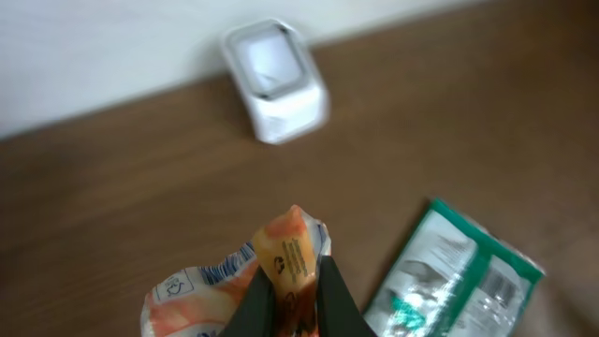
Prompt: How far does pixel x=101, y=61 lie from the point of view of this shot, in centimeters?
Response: 36 centimeters, roughly.

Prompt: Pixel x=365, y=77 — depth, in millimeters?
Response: 476 millimeters or so.

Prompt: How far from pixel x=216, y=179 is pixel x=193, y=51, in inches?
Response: 7 inches or so.

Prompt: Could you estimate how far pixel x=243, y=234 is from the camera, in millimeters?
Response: It's roughly 366 millimeters from the lens.

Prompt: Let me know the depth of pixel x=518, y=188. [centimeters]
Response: Somewhere near 41 centimeters.

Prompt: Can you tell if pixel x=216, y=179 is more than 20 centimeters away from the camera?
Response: Yes.

